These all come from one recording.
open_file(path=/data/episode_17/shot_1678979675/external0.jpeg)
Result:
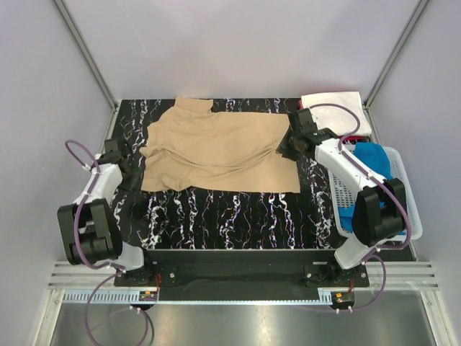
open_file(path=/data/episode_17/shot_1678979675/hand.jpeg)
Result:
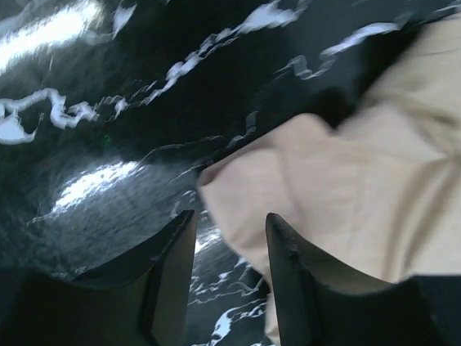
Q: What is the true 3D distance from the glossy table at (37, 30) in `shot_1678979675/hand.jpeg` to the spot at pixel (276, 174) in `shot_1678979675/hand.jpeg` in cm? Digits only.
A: 16.1
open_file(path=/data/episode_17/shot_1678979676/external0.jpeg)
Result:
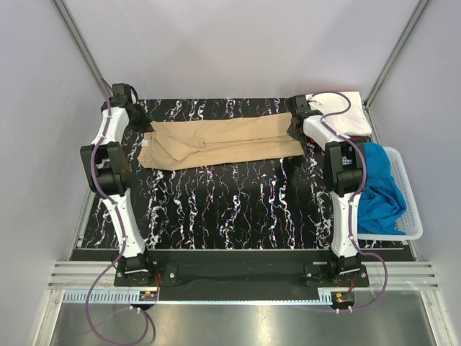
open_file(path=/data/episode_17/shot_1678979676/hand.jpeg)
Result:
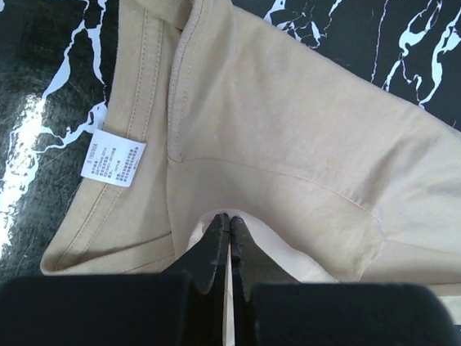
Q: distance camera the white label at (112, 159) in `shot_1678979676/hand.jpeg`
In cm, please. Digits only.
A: 19.3
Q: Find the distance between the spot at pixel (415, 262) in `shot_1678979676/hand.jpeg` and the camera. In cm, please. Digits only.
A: 34.8
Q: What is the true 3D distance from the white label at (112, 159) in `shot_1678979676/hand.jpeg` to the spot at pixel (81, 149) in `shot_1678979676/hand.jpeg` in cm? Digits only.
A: 2.1
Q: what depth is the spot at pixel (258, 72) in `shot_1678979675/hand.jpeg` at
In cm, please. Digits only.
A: 19.9
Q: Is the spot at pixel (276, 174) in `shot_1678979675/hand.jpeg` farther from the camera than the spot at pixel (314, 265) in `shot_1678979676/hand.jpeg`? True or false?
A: False.
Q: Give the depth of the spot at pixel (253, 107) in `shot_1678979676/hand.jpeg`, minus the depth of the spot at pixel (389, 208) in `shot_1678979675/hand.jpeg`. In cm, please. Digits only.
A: -5.2
